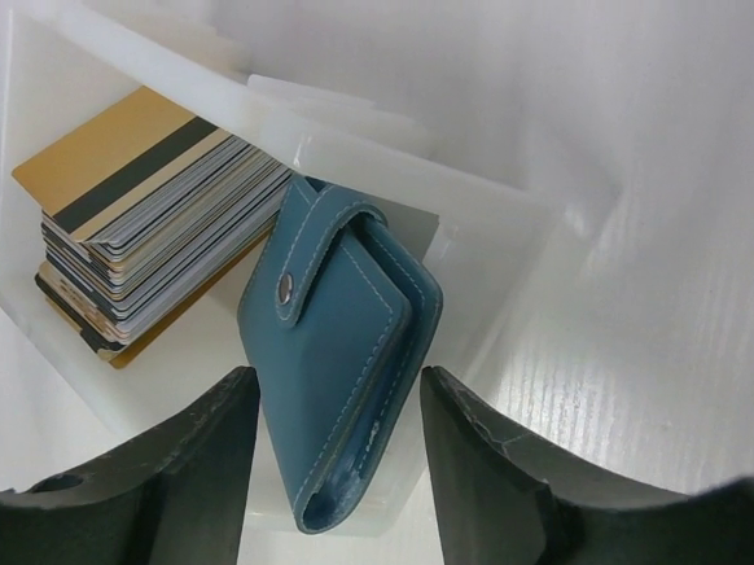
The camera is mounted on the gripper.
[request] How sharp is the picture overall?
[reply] It is somewhat soft, though the main objects can still be made out clearly.
[request] pointing line of jaws within 2 inches of the credit cards at pixel (147,207)
Reply YES or NO.
[reply] NO.
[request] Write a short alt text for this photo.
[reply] A blue card wallet and a stack of cards in a whitish translucent bin, with dark gripper fingers in the foreground.
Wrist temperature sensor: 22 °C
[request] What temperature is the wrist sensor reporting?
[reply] The wrist sensor is reporting 22 °C.
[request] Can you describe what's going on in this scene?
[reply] A whitish translucent bin sits on a pale surface, holding a stack of cards and a blue wallet with a snap strap and light stitching. Two dark gripper fingers reach in from the bottom of the view, on either side of the wallet's lower part.
